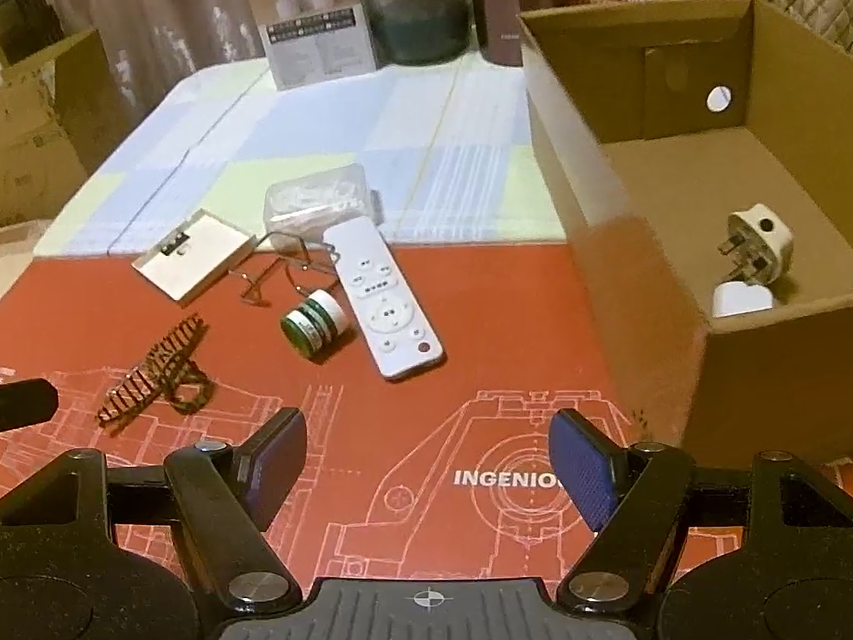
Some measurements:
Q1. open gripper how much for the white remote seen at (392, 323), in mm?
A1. Something like 39 millimeters.

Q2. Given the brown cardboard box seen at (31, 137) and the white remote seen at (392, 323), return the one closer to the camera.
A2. the white remote

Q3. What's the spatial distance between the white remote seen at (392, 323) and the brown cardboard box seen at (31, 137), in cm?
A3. It's about 120.1 centimeters.

